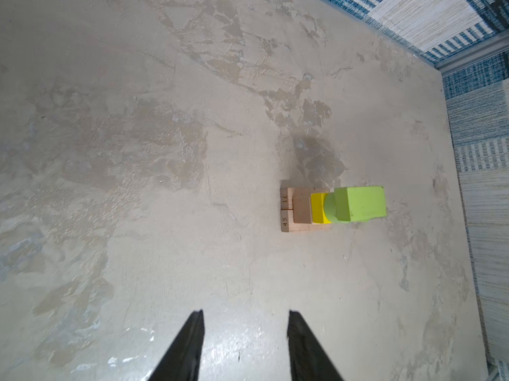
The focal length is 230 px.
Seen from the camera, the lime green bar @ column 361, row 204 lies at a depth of 21.6 cm.
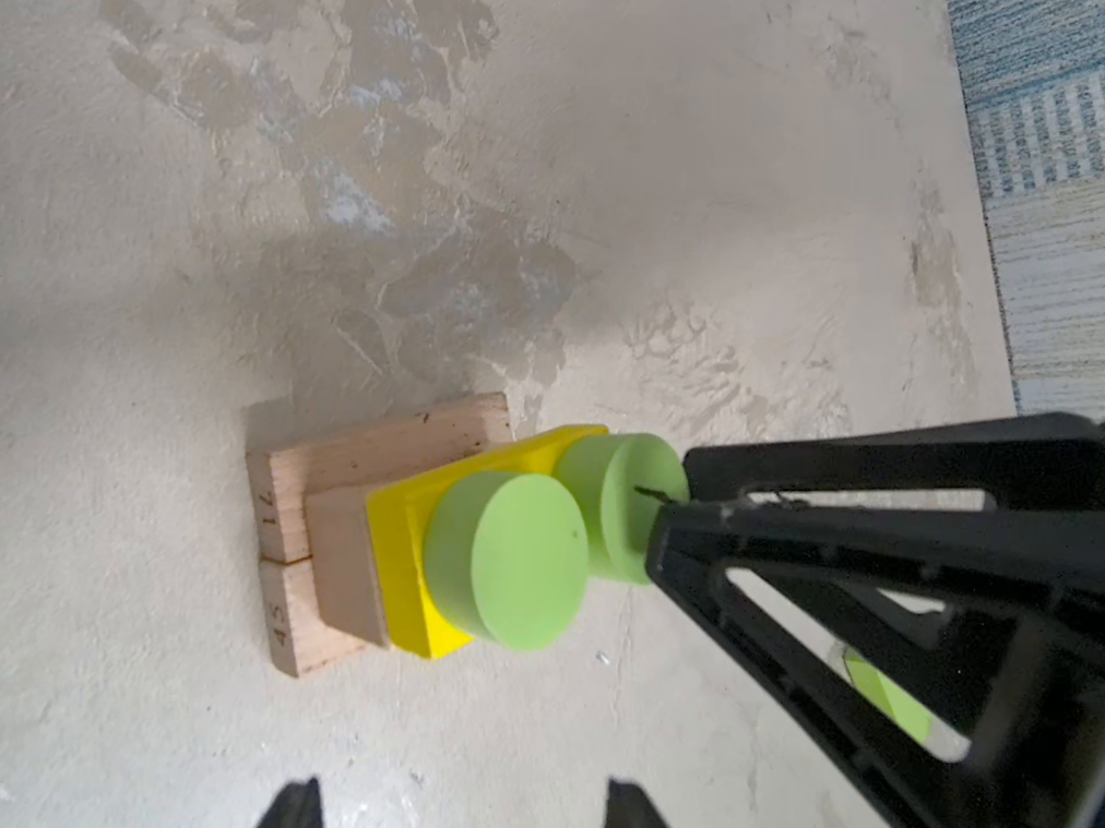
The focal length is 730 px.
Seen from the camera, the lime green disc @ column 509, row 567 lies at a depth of 13.3 cm.
